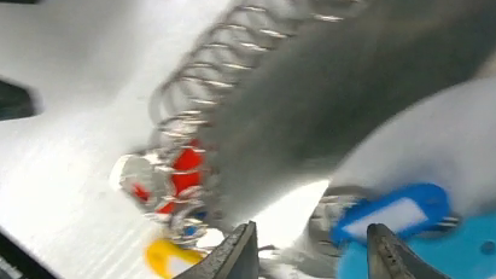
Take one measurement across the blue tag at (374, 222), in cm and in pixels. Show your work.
Actual span ≈ 4.9 cm
Edge pixels: (331, 239), (446, 196)
Span in pixels = sqrt((446 - 331)^2 + (239 - 196)^2) = 123 px
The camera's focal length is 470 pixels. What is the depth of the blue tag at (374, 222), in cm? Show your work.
Distance = focal length * actual span / span in pixels = 470 * 4.9 / 123 = 18.7 cm
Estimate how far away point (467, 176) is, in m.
0.176
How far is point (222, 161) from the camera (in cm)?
18.9
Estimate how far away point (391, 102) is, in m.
0.169
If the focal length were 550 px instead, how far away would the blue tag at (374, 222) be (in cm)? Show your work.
Distance = focal length * actual span / span in pixels = 550 * 4.9 / 123 = 21.9 cm
